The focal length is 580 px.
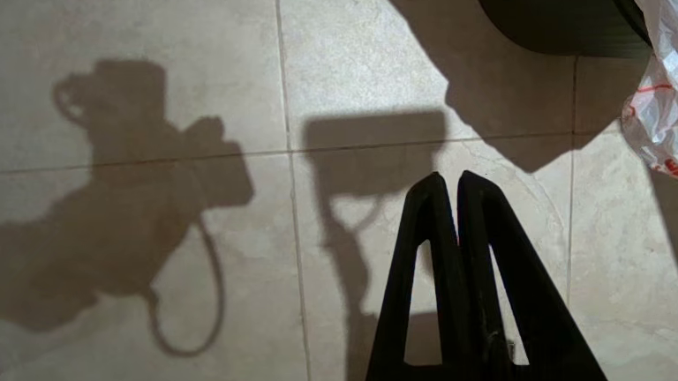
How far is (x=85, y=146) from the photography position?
0.556 m

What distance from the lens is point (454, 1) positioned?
568 mm

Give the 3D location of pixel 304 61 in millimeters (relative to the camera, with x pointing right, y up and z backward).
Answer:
(-32, 124, -563)

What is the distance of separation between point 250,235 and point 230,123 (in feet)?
0.372

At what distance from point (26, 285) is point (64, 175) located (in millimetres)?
114

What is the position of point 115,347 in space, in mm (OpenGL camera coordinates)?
(-222, -158, -594)

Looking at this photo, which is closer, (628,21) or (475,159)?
(628,21)

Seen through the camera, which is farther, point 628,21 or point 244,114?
point 244,114

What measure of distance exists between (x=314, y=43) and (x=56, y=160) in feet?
0.856

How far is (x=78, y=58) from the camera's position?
541 millimetres

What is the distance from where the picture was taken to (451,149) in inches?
23.43

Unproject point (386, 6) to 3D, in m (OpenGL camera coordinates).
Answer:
(0.047, 0.179, -0.562)

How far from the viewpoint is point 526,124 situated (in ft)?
1.968

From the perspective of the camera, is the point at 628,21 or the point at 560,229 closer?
the point at 628,21

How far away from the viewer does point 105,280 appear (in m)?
0.581

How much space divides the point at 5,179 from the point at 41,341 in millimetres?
161

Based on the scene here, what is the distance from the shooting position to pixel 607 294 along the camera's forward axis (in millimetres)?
650

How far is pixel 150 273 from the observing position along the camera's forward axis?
1.919 ft

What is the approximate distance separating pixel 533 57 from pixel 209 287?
0.410 meters

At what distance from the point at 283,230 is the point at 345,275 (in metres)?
0.081

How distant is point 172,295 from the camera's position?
591 mm
